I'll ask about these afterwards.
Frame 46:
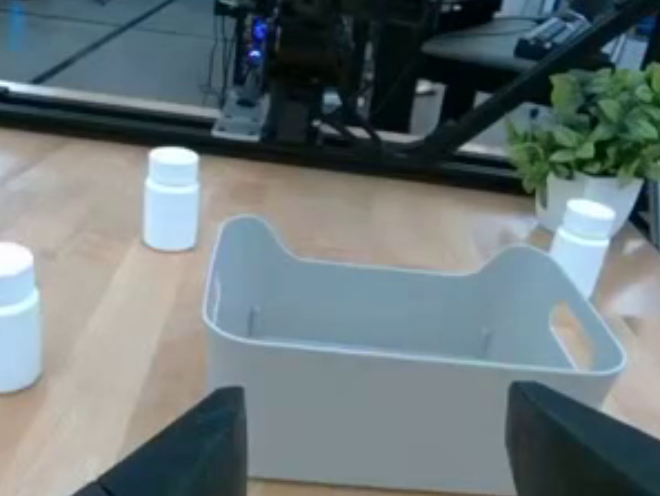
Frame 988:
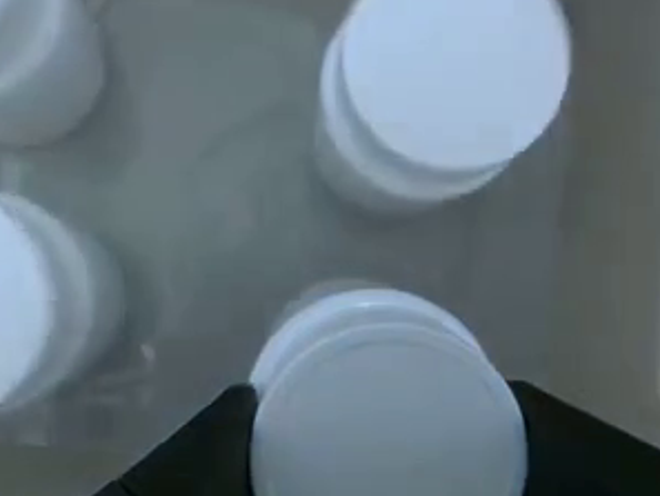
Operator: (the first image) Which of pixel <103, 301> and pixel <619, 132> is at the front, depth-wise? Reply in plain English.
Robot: Looking at pixel <103, 301> and pixel <619, 132>, the camera sits closer to pixel <103, 301>.
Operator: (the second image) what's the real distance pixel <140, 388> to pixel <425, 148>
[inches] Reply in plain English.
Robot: Pixel <140, 388> and pixel <425, 148> sit about 4 inches from each other.
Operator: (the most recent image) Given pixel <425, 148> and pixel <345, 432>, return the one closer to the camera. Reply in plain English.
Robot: Pixel <425, 148> and pixel <345, 432> differ in depth, and the closer of them is pixel <345, 432>.
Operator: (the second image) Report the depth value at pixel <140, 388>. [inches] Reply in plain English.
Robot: The image puts pixel <140, 388> at a depth of 7 inches.
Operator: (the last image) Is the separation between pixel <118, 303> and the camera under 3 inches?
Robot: No.
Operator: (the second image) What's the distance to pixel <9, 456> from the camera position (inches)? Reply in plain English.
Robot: Pixel <9, 456> lies at roughly 7 inches from the camera.
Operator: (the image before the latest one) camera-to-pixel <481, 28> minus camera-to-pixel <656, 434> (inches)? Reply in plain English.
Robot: The distance from the camera to pixel <481, 28> exceeds that to pixel <656, 434> by 40 inches.
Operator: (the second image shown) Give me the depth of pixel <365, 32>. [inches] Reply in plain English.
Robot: Relative to the camera, pixel <365, 32> sits at a depth of 4 inches.
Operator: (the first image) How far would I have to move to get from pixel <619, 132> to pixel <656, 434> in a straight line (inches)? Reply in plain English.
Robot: Taking depth into account, pixel <619, 132> and pixel <656, 434> are 11 inches apart.
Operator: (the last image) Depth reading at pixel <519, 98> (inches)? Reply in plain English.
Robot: Pixel <519, 98> is at a depth of 5 inches.
